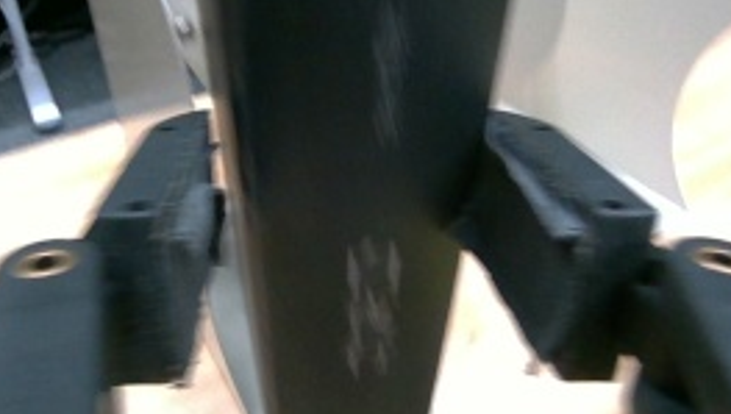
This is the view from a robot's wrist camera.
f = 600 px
Would you say the white rack panel at (676, 20) or the spot at (48, 304) is farther from the camera? Format: JSON
=> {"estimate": "white rack panel at (676, 20)"}
Find the depth of the spot at (560, 48). Give it in mm. Format: JSON
=> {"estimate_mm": 346}
From this vantage point, how far off is the spot at (546, 226) in mm? Format: JSON
=> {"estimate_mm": 81}
How far is it from the spot at (560, 48) over to the white rack panel at (676, 20) in mm? Format: JSON
=> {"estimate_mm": 69}
Calculate the distance from the spot at (26, 162) to the spot at (209, 393). Give it in mm. Format: JSON
=> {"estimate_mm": 198}
From the camera, how far is the spot at (23, 95) in mm? Format: JSON
=> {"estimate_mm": 1586}
Is the separation between the spot at (351, 56) and the camera under 30 mm? Format: JSON
=> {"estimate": false}
Measure the straight-line distance from the spot at (23, 95) to the spot at (48, 304). Give it in mm. Format: JSON
=> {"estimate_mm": 1813}
